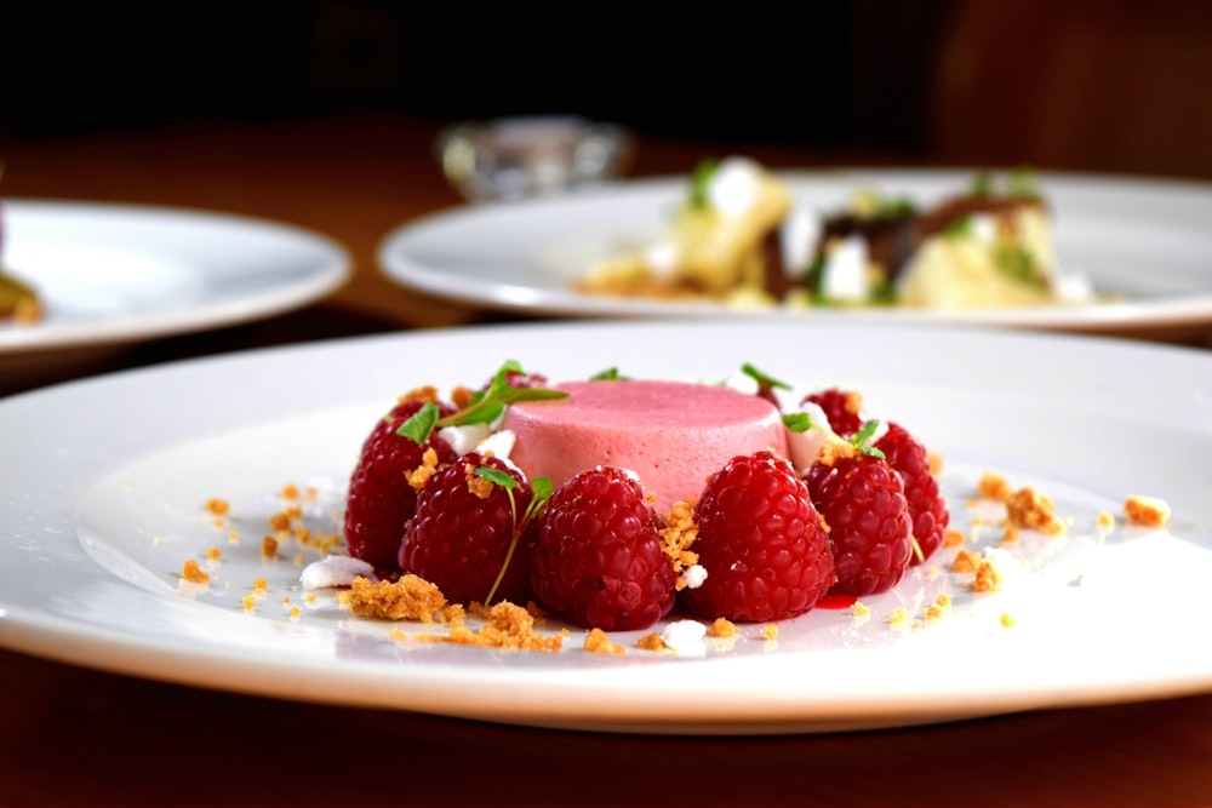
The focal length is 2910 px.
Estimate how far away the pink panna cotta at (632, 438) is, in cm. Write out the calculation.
Opposite edges: (512, 449), (788, 449)
Physical size ≈ 4.6 cm
Apparent size = 788 - 512 = 276 px
Depth = focal length · physical size / apparent size = 2910 · 4.6 / 276 = 48.5 cm
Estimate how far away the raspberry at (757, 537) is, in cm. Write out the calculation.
Opposite edges: (757, 452), (757, 623)
Physical size ≈ 2.6 cm
Apparent size = 623 - 452 = 171 px
Depth = focal length · physical size / apparent size = 2910 · 2.6 / 171 = 44.2 cm
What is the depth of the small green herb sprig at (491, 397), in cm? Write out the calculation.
Opposite edges: (396, 433), (566, 394)
Physical size ≈ 2.9 cm
Apparent size = √((566 - 396)² + (433 - 394)²) = 174 px
Depth = focal length · physical size / apparent size = 2910 · 2.9 / 174 = 48.5 cm
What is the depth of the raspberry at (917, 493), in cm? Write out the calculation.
Opposite edges: (891, 422), (931, 556)
Physical size ≈ 2.3 cm
Apparent size = √((931 - 891)² + (556 - 422)²) = 140 px
Depth = focal length · physical size / apparent size = 2910 · 2.3 / 140 = 47.8 cm
